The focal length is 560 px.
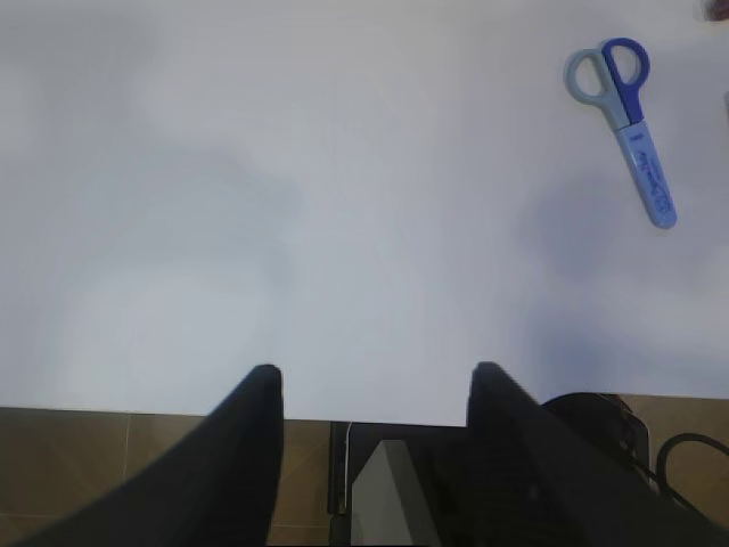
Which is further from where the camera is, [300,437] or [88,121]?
[300,437]

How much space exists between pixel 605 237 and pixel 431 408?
0.503ft

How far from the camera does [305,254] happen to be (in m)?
0.34

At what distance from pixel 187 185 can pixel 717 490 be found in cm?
135.0

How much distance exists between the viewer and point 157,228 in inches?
13.35

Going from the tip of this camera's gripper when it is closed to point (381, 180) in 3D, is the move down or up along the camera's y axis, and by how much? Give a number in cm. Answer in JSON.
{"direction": "up", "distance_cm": 7.8}

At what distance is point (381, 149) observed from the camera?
0.35 meters

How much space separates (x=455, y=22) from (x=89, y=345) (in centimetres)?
29.8

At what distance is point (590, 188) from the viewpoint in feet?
1.17

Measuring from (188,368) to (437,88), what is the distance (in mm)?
230

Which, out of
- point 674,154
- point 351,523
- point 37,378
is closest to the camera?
point 37,378

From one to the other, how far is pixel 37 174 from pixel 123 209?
0.05 m

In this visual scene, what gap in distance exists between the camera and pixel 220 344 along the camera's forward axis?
13.37 inches

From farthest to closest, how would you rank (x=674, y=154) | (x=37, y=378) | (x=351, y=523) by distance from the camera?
(x=351, y=523), (x=674, y=154), (x=37, y=378)

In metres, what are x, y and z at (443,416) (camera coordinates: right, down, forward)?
(0.049, 0.100, 0.346)

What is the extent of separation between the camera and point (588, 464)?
3.14 inches

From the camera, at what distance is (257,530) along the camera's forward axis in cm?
10.0

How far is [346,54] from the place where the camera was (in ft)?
1.15

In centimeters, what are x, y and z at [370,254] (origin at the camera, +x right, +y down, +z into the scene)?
(0.4, 0.0, 34.7)

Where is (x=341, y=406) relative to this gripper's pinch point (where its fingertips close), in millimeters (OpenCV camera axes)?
(-16, 61, 222)

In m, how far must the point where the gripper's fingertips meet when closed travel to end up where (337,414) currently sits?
0.23

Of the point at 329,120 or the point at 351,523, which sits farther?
the point at 351,523

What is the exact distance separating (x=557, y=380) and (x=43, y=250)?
1.052 ft

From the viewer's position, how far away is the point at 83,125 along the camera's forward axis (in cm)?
33.8

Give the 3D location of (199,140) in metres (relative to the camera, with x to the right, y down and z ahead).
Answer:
(-0.100, -0.069, 0.342)

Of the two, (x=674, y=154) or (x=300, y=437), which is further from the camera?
(x=300, y=437)

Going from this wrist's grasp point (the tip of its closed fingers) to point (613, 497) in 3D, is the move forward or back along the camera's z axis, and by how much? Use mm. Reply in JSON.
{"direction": "back", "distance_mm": 49}
